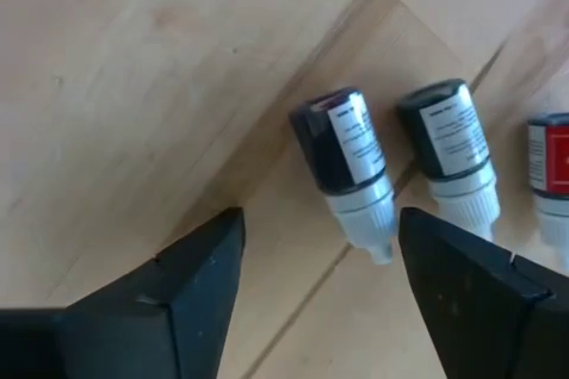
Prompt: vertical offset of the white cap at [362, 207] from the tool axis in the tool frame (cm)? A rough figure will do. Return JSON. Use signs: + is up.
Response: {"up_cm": 1}

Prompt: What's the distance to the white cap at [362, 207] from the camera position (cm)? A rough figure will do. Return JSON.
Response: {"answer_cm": 10}

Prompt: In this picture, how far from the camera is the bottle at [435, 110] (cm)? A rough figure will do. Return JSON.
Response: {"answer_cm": 10}

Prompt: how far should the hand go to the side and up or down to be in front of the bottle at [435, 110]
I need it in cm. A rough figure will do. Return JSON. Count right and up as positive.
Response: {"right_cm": 2, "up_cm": 3}

